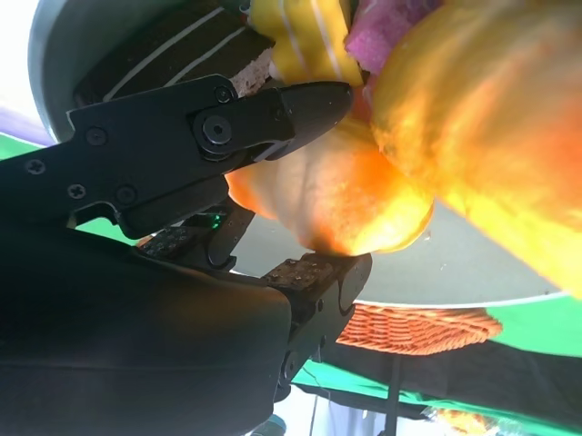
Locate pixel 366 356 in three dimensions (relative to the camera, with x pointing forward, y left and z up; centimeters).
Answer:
(80.1, -16.3, -31.9)

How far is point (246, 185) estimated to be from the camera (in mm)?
123

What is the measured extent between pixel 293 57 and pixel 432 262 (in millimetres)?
132

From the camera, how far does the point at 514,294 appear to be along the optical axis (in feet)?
0.572

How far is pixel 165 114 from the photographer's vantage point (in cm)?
7.5

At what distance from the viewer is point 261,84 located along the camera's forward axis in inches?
5.57

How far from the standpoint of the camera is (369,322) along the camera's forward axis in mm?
387

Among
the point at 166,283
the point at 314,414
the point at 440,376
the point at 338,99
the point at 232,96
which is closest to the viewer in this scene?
the point at 166,283

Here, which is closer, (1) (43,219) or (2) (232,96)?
(1) (43,219)

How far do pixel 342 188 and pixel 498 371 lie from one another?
0.865m

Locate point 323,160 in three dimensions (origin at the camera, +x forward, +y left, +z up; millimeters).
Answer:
(110, -9, 18)

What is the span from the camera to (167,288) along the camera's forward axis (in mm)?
62

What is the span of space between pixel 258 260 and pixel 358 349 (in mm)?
694

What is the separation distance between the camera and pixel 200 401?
0.209ft

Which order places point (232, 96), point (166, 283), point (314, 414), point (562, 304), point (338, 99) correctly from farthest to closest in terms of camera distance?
point (314, 414), point (562, 304), point (338, 99), point (232, 96), point (166, 283)

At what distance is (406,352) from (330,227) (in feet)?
1.042

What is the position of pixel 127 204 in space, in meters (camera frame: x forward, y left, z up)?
(0.070, 0.033, 0.002)

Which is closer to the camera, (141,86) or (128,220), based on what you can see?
(128,220)

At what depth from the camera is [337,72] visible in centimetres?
13.9

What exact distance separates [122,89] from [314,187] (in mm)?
65

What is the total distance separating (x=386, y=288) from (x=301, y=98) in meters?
0.126

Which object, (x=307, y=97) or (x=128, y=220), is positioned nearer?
(x=128, y=220)

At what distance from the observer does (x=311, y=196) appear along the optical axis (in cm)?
11.3
